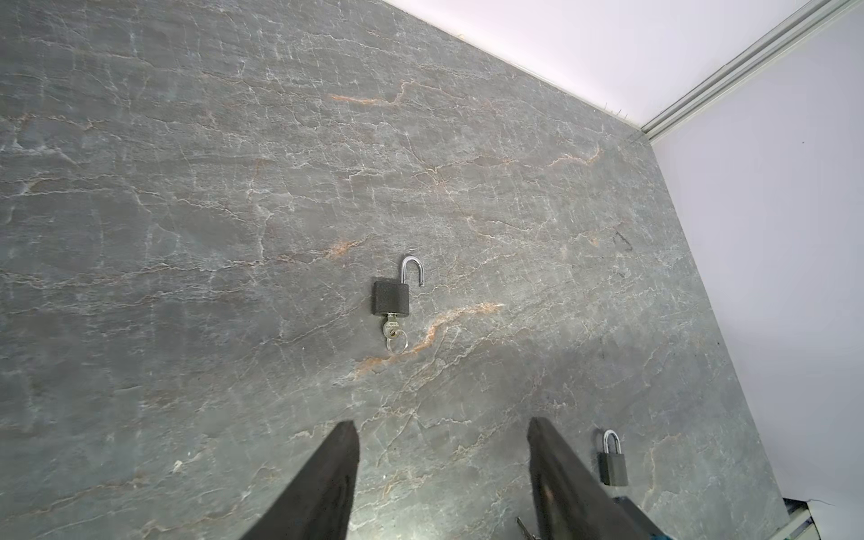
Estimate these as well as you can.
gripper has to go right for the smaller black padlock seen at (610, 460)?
Yes.
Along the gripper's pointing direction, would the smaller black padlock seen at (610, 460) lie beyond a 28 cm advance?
No.
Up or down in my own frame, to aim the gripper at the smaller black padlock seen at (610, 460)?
Down.
